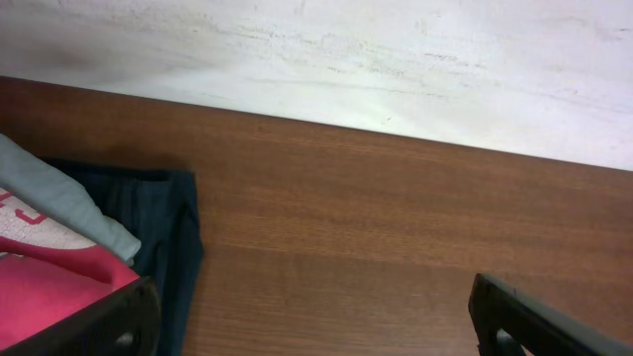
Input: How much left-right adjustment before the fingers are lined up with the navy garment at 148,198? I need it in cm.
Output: left 15.0 cm
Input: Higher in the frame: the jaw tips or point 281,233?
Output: point 281,233
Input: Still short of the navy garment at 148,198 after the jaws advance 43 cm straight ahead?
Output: no
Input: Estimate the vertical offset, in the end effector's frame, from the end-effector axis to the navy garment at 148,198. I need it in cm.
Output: down 6.8 cm
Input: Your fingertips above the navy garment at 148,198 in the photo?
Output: no
